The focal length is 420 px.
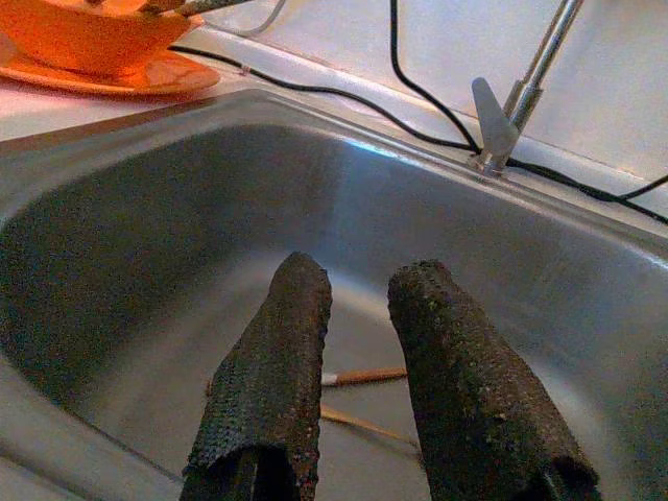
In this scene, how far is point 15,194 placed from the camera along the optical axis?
0.579 feet

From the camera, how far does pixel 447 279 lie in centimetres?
9.2

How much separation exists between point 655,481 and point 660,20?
0.389 meters

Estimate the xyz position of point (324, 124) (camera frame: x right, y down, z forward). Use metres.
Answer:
(-0.010, -0.113, 0.401)

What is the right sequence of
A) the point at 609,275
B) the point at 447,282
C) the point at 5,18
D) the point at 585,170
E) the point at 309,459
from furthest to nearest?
the point at 585,170
the point at 609,275
the point at 5,18
the point at 447,282
the point at 309,459

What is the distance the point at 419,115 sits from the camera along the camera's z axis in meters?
0.450

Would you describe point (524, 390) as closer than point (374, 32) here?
Yes

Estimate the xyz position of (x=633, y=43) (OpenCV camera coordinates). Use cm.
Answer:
(27.8, -18.5, 38.6)

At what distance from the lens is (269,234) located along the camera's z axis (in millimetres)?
411

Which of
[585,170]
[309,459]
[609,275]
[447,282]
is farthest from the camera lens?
[585,170]

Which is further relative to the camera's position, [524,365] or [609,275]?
[609,275]

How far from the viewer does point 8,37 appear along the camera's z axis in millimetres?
299

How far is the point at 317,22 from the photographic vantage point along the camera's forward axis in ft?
1.481

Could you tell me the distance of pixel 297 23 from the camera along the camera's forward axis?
457mm

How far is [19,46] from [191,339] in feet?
0.828

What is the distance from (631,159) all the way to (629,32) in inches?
4.83

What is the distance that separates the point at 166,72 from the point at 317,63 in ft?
0.596

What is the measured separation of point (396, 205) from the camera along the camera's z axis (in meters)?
0.405

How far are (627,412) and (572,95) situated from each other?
0.995 feet

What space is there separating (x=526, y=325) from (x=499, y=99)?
23.3cm

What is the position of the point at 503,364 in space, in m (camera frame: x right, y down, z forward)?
(0.027, 0.019, 0.066)

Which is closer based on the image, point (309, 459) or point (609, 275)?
point (309, 459)

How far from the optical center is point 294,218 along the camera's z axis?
41.4 cm
